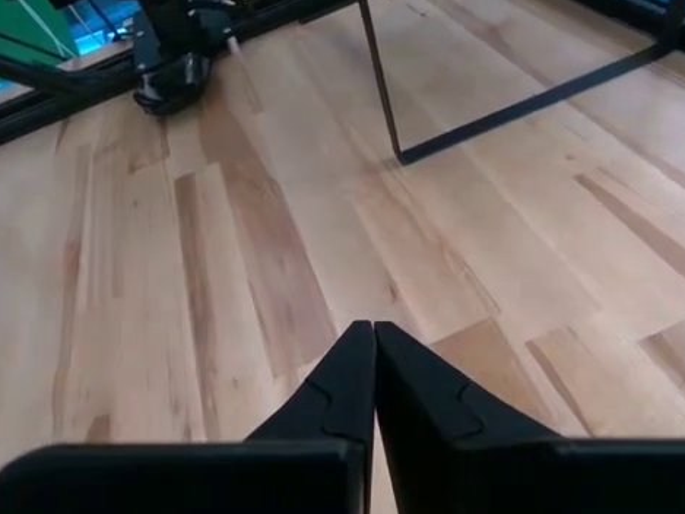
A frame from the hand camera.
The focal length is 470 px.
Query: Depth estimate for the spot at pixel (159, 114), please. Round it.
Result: 50 centimetres
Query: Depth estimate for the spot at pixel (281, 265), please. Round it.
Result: 33 centimetres
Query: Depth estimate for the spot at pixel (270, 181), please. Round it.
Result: 39 centimetres
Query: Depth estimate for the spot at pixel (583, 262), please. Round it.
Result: 27 centimetres
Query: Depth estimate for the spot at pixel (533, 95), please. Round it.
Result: 37 centimetres
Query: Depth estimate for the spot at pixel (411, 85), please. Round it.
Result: 43 centimetres
